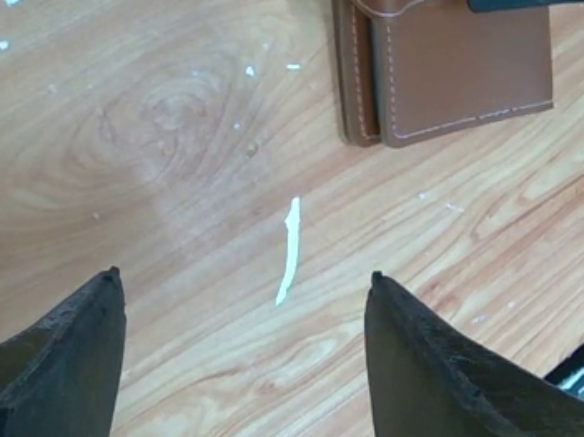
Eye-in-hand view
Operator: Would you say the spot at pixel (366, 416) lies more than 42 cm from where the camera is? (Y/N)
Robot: N
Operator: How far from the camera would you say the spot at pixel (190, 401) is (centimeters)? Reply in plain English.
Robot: Relative to the camera, the spot at pixel (190, 401) sits at a depth of 21.7 cm.
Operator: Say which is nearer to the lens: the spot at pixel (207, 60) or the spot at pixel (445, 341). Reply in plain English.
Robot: Checking the spot at pixel (207, 60) against the spot at pixel (445, 341), the one with less depth is the spot at pixel (445, 341).
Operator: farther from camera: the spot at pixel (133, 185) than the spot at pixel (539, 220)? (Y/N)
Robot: N
